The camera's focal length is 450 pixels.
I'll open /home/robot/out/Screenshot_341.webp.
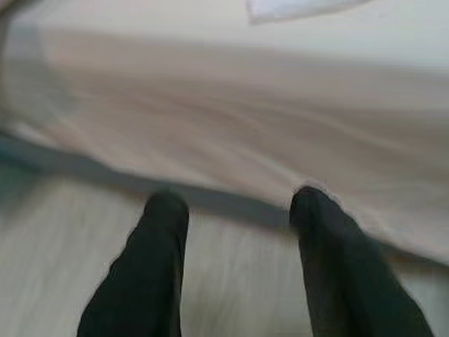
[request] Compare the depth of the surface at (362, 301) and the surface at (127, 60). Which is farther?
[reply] The surface at (127, 60) is the more distant one.
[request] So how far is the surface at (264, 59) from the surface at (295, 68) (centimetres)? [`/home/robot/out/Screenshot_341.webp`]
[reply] About 2.2 cm, straight-line.
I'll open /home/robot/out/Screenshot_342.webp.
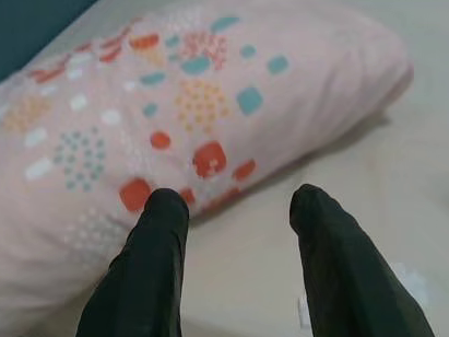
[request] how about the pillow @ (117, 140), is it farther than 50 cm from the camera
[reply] No.
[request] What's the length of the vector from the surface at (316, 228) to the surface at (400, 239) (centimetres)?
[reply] approx 37.4 cm
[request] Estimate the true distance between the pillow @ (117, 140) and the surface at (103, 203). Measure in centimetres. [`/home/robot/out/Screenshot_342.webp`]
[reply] approx 6.0 cm
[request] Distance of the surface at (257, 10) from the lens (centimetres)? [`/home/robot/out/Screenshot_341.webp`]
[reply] The camera is 30.6 cm from the surface at (257, 10).
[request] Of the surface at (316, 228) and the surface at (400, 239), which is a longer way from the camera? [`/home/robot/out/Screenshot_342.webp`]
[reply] the surface at (400, 239)
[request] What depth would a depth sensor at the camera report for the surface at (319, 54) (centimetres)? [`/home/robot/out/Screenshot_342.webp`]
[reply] The camera is 45.2 cm from the surface at (319, 54).
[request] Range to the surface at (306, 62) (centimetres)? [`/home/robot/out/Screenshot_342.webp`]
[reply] The camera is 44.7 cm from the surface at (306, 62).
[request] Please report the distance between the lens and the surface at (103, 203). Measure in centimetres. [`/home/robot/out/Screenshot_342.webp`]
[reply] The surface at (103, 203) sits about 39.7 cm away.
